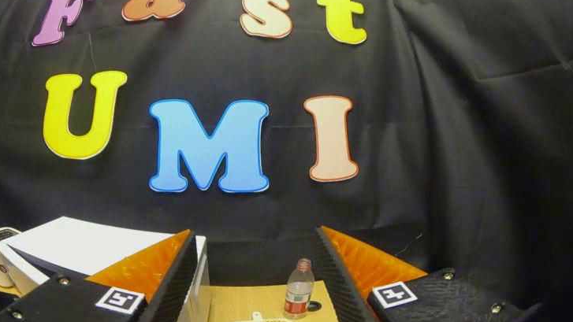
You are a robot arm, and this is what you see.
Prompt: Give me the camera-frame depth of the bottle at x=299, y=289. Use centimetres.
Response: I'd estimate 52.5 centimeters.

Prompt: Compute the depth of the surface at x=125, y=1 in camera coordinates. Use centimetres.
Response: I'd say 57.4 centimeters.

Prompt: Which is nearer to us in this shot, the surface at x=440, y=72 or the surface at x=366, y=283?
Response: Pretty sure it's the surface at x=366, y=283.

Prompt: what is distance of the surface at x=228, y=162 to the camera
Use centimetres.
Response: I'd estimate 71.5 centimeters.

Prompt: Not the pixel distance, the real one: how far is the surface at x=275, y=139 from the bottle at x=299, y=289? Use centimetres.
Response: The distance is about 47.9 centimeters.

